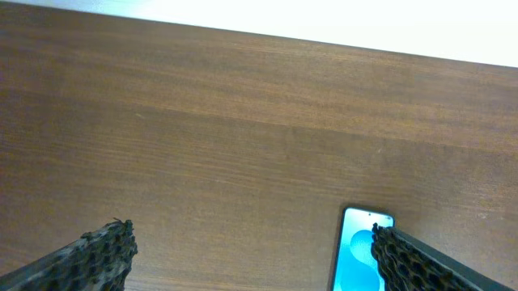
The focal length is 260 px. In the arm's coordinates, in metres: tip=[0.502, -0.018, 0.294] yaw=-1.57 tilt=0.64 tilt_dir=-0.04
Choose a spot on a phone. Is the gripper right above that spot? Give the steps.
Phone: pixel (357, 276)
Spot straight below the gripper: (253, 204)
Gap right in the image ≈ 0.152 m
Gap up in the image ≈ -0.101 m
Image right, in the arm's axes = (cos(yaw), sin(yaw)) = (cos(-1.57), sin(-1.57)) = (0.001, -1.000)
Image up, in the arm's axes = (-sin(yaw), cos(yaw)) = (1.000, 0.001)
Move = gap right × image right + gap up × image up = 0.152 × (0.001, -1.000) + (-0.101) × (1.000, 0.001) = (-0.101, -0.152) m
Goal = tip + move = (0.502, -0.018) + (-0.101, -0.152) = (0.401, -0.170) m
Distance to move = √((-0.101)² + (-0.152)²) = 0.182 m
Lined up (within 0.02 m)? 0.182 ≥ 0.02, so no
